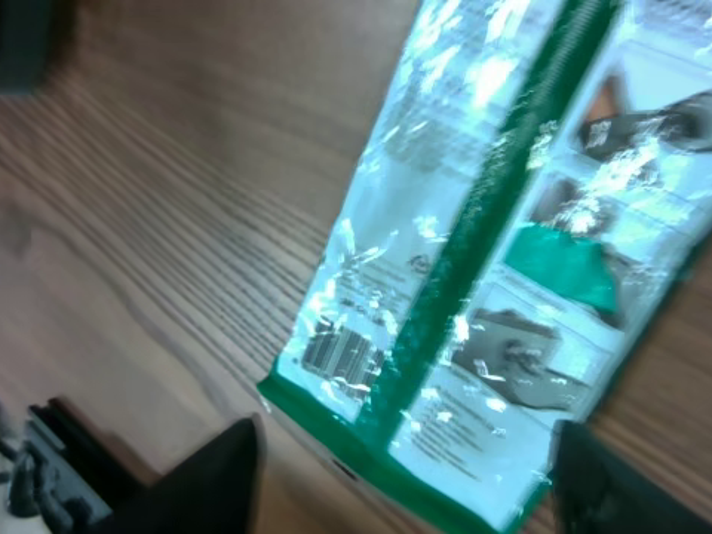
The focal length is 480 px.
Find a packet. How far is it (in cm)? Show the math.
Pixel: (586, 119)
Edge pixels: (392, 84), (677, 280)
Apparent size = √((677 - 392)² + (280 - 84)²) = 346 px
Physical size ≈ 12.8 cm
Depth = focal length · physical size / apparent size = 480 · 12.8 / 346 = 17.8 cm
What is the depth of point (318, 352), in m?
0.23
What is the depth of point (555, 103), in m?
0.17
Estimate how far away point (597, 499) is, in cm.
7.4
